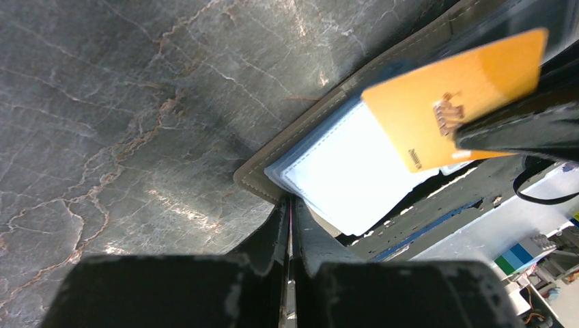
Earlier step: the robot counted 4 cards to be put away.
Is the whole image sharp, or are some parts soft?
The image is somewhat soft, with the dark gripper parts near the edges looking blurry.
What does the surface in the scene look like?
Dark grey, stone-like, with pale and brownish veins
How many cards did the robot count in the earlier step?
It counted 4 cards.
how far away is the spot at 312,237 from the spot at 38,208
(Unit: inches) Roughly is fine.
4
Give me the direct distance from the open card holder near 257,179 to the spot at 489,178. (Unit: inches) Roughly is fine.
8
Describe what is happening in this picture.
A dark gripper holds an orange card over an open holder with pale inner pockets. The holder rests on a grey veined surface, and some out-of-focus clutter is visible at the lower right.
